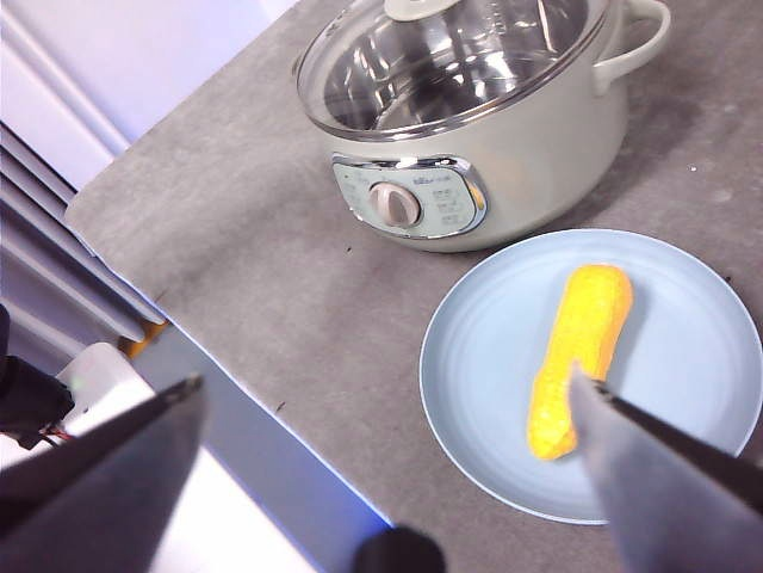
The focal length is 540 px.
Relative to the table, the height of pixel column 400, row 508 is 0 cm.
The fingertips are 22 cm off the table.
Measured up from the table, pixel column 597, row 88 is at 10 cm.
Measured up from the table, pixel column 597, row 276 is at 4 cm.
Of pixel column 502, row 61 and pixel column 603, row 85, pixel column 603, row 85 is higher.
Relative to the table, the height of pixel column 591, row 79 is 11 cm.
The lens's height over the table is 33 cm.
